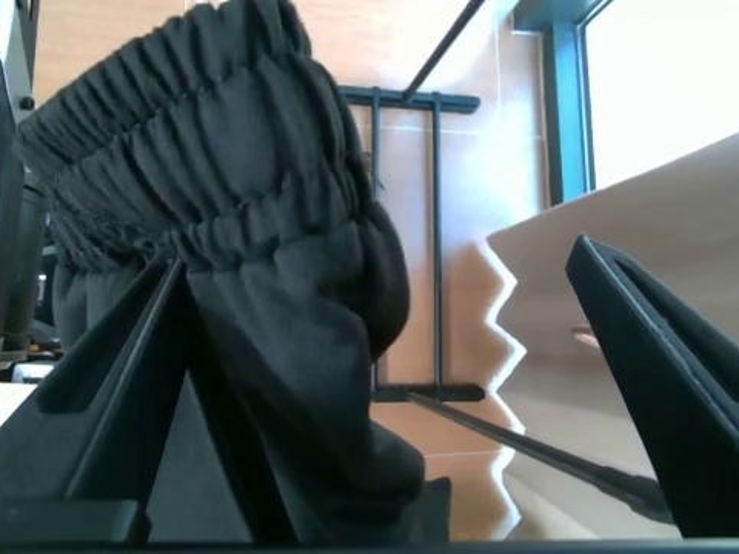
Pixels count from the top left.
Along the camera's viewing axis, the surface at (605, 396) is 888 millimetres out.
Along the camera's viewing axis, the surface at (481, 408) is 1224 millimetres out.
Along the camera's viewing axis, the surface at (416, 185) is 1233 millimetres out.
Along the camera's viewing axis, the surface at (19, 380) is 826 millimetres out.
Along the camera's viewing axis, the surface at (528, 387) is 1131 millimetres out.
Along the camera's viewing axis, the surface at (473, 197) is 1259 millimetres out.
